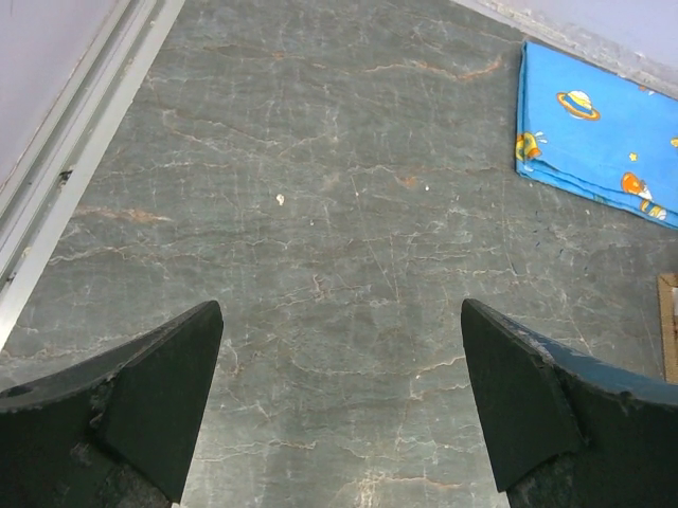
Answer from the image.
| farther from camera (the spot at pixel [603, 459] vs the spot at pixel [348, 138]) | spot at pixel [348, 138] |
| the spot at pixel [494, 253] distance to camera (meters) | 0.401 |
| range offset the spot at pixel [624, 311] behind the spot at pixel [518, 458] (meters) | 0.321 |
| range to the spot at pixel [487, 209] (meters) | 0.416 |
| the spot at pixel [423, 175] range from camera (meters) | 0.409 |
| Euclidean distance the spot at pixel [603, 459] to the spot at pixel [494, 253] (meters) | 0.352 |
